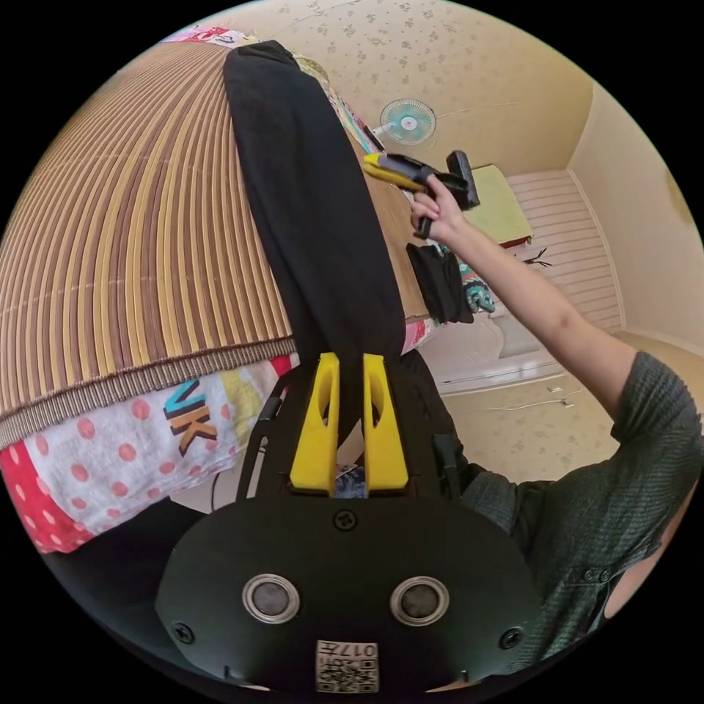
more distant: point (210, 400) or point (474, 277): point (474, 277)
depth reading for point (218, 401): 10 centimetres
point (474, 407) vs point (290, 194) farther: point (474, 407)
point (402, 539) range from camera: 4 centimetres
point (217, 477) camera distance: 11 centimetres
